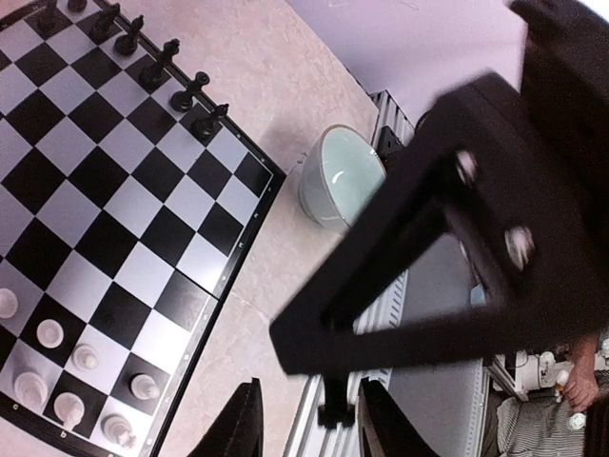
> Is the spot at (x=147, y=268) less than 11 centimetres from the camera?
no
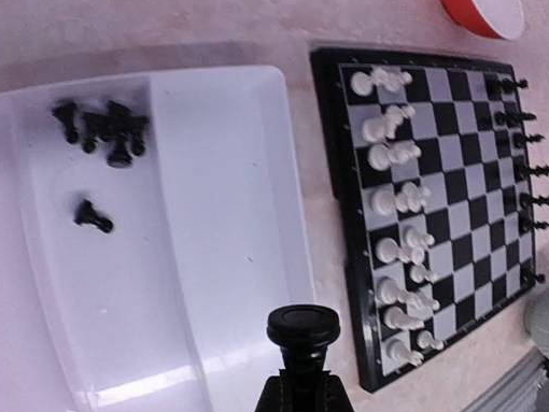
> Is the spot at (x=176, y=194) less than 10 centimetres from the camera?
no
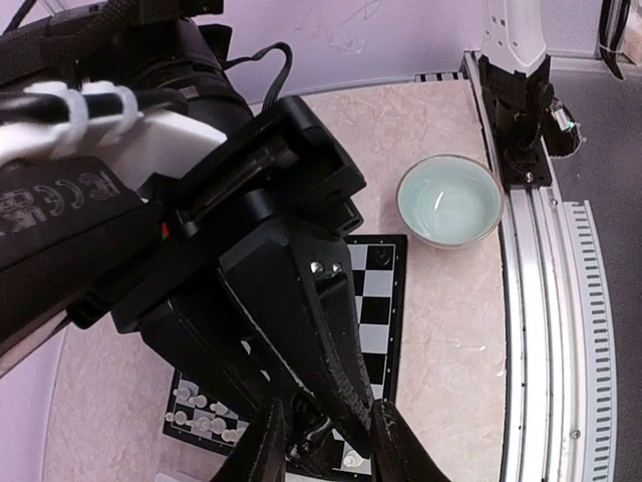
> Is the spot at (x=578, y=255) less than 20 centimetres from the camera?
no
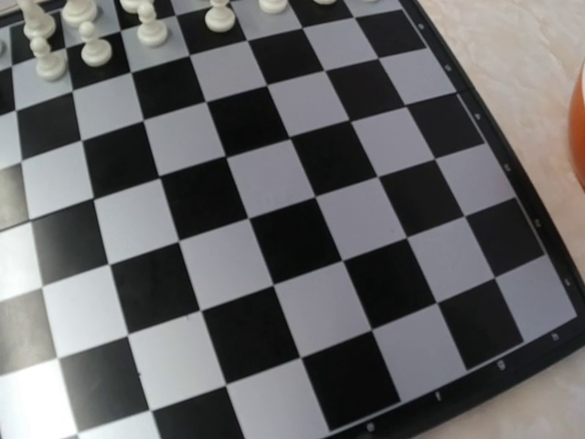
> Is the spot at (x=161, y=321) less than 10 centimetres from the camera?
no
